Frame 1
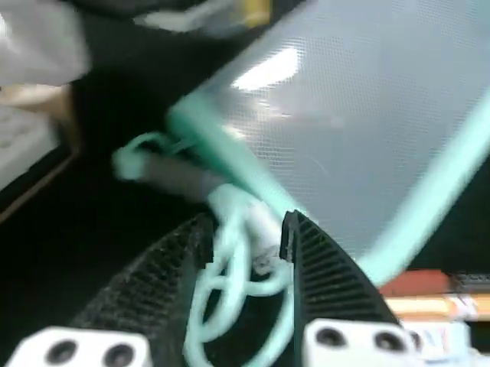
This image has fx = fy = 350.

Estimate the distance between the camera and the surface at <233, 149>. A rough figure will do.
About 6 inches.
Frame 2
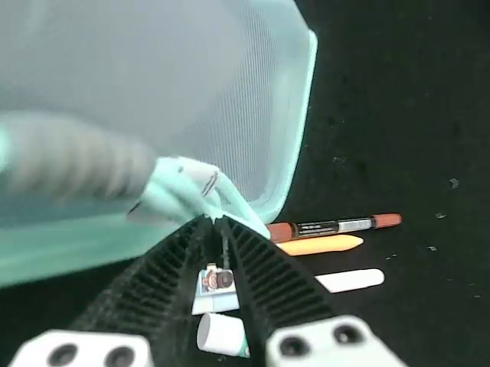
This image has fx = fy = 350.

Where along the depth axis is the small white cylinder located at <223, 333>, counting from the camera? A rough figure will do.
It's roughly 8 inches from the lens.
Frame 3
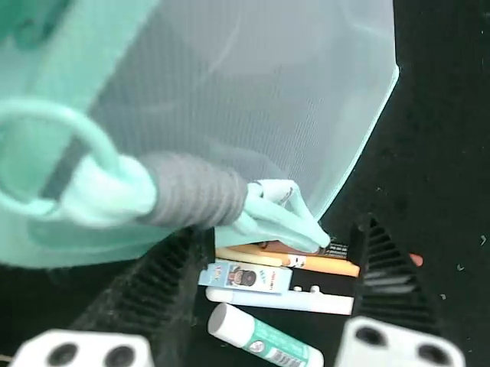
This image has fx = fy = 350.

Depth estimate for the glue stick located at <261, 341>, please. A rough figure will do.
Somewhere near 9 inches.
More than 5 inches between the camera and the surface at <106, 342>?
no
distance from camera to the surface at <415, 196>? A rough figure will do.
That's 11 inches.
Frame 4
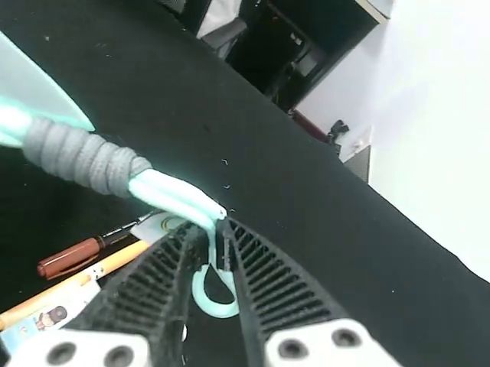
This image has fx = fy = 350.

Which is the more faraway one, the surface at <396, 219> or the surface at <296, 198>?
The surface at <396, 219>, I'd say.
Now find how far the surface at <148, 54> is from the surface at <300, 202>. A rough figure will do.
The distance is about 10 inches.
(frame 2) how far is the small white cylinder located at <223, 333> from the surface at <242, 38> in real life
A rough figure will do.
They're about 8 inches apart.
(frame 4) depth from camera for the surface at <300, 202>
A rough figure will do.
Around 17 inches.
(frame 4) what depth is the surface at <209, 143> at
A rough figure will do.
Roughly 16 inches from the viewpoint.
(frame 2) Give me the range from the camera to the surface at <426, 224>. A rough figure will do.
About 11 inches from the camera.
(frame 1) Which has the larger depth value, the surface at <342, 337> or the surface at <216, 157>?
That's the surface at <216, 157>.
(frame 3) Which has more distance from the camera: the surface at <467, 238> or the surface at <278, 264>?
The surface at <467, 238>.
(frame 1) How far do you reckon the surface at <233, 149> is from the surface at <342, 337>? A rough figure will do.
Roughly 4 inches.
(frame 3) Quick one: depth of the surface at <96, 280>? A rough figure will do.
The camera is 8 inches from the surface at <96, 280>.
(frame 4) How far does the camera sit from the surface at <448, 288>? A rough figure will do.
That's 19 inches.
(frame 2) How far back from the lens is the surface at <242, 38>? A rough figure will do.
10 inches or so.
